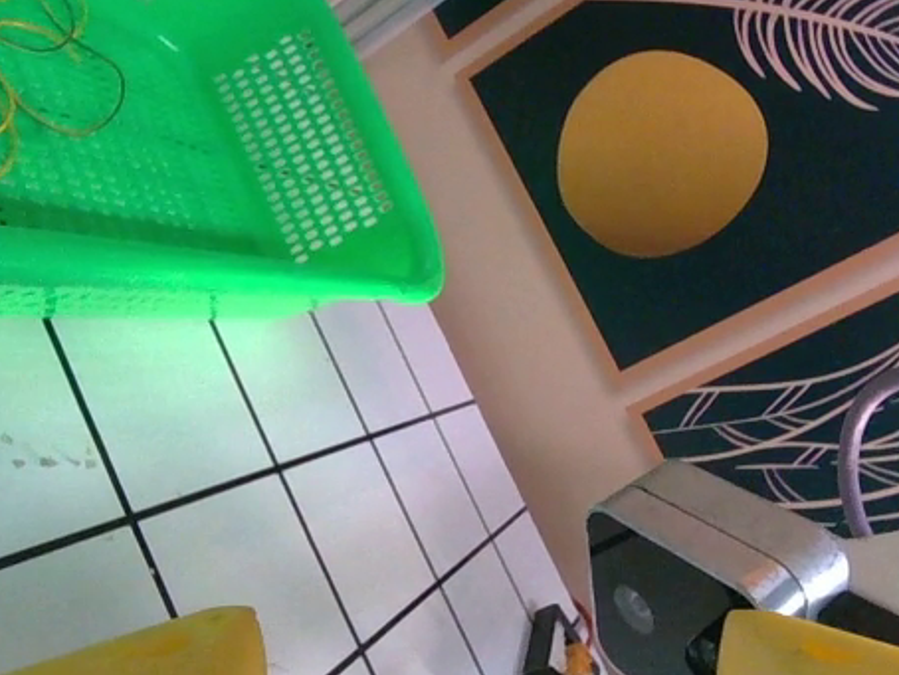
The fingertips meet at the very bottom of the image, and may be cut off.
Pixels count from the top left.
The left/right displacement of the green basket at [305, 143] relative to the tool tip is 10.9 centimeters left.
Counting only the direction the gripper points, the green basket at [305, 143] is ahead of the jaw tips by 42.1 centimeters.
